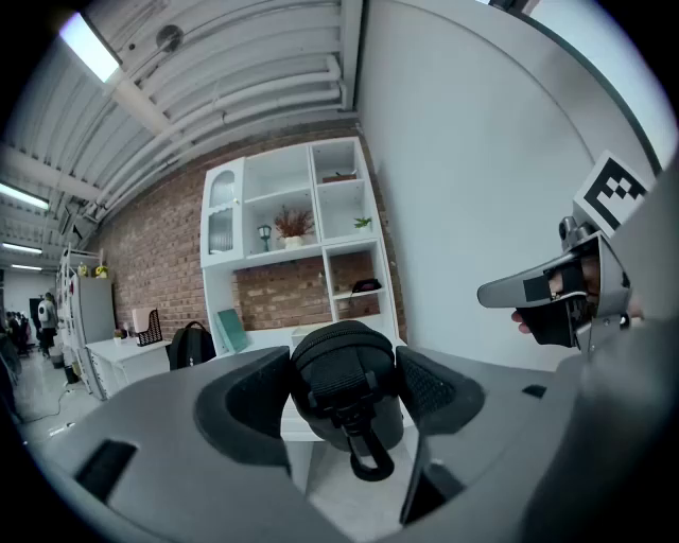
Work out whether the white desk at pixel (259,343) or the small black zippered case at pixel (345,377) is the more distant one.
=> the white desk
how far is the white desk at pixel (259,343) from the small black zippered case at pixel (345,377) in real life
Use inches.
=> roughly 43 in
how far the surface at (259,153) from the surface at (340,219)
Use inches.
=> roughly 40 in
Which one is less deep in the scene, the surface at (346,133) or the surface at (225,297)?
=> the surface at (225,297)
